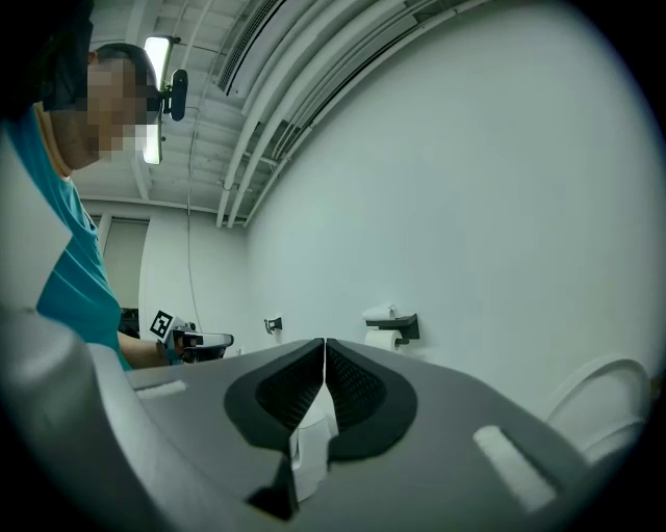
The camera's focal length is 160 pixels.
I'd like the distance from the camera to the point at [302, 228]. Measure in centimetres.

111.7 cm

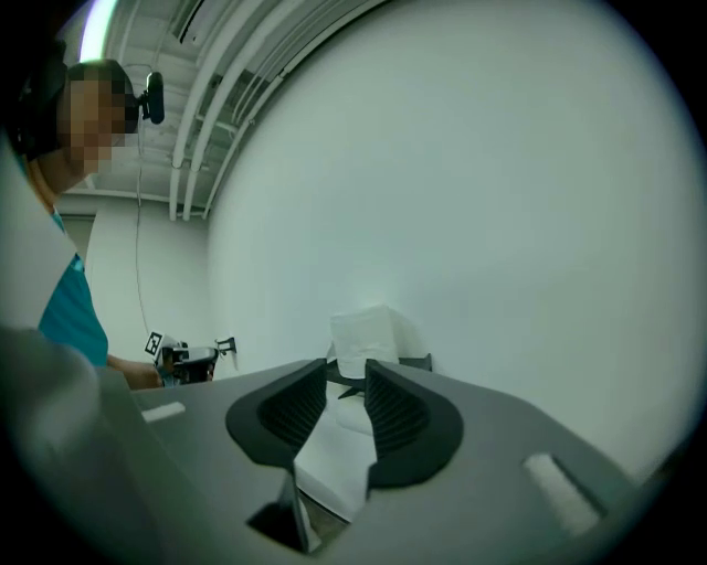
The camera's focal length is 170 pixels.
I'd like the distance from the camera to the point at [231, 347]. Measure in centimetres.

89.6 cm

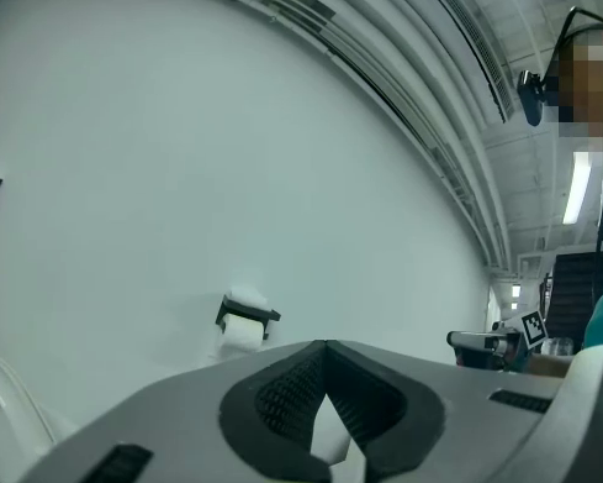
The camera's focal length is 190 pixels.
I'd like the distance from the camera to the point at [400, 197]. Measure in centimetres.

112.4 cm

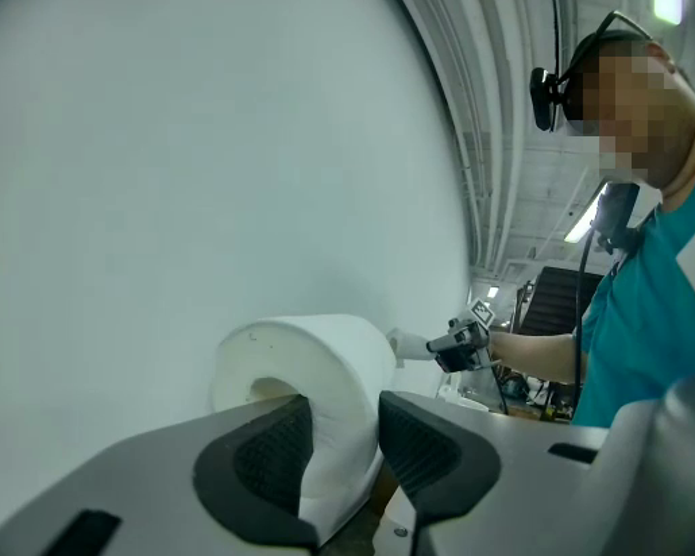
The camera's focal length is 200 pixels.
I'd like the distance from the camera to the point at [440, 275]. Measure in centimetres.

130.0 cm

